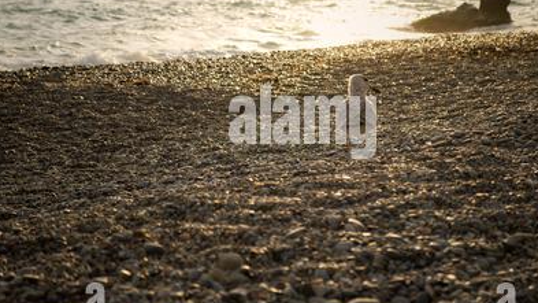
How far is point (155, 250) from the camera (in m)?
4.584
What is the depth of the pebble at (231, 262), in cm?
426.2
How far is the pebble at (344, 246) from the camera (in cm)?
448.0
